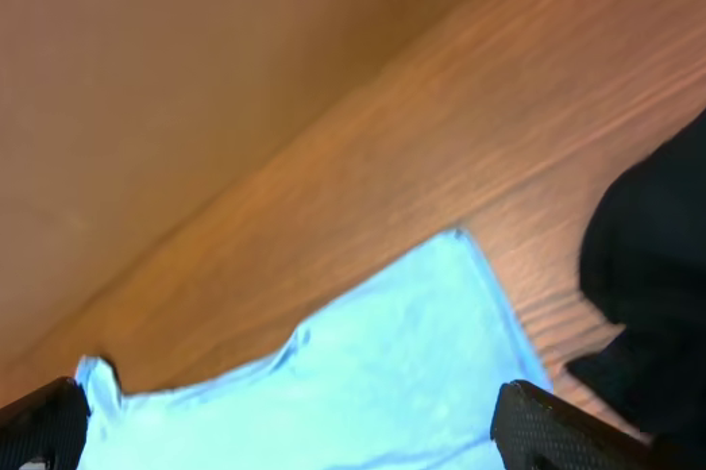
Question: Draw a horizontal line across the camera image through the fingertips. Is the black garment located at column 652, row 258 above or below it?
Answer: Above.

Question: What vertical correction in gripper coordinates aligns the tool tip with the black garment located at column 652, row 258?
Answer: 5.5cm down.

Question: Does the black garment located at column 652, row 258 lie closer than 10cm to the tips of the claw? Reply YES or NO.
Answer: NO.

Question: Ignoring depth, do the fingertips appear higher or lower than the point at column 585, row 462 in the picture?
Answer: Higher.

